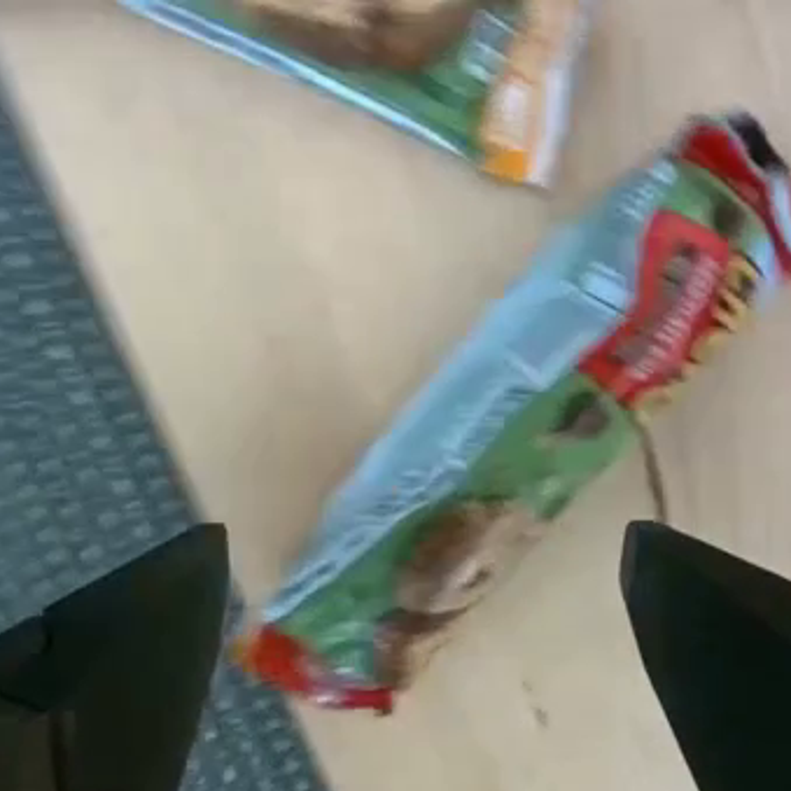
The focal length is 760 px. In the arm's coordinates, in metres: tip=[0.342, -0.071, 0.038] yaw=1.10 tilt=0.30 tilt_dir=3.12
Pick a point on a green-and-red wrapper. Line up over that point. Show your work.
Green-and-red wrapper: at (523, 456)
Where the gripper would land: (437, 524)
Gap right in the picture ≈ 0.015 m
Gap up in the picture ≈ 0.012 m
Picture right, in the arm's axes = (cos(yaw), sin(yaw)) = (cos(1.10), sin(1.10)) = (0.454, 0.891)
Picture up, in the arm's axes = (-sin(yaw), cos(yaw)) = (-0.891, 0.454)
Move = gap right × picture right + gap up × picture up = 0.015 × (0.454, 0.891) + 0.012 × (-0.891, 0.454) = (-0.004, 0.019) m
New position = tip + move = (0.342, -0.071) + (-0.004, 0.019) = (0.338, -0.052) m
Distance to move = √((-0.004)² + 0.019²) = 0.019 m
Already lined up (within 0.02 m)? 0.019 < 0.02, so yes
